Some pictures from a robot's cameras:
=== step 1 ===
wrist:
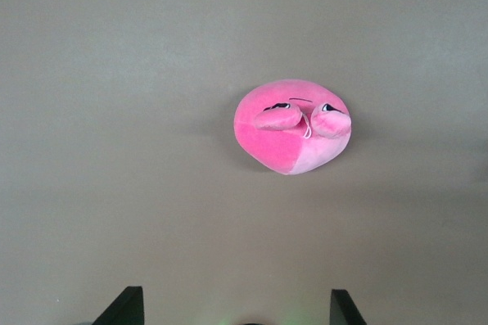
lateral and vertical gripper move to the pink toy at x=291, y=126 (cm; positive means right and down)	[5.3, -12.1]
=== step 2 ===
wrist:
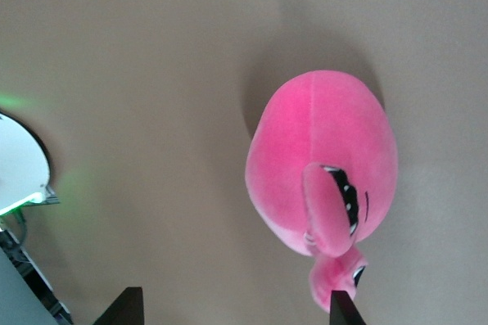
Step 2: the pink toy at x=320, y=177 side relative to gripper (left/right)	right
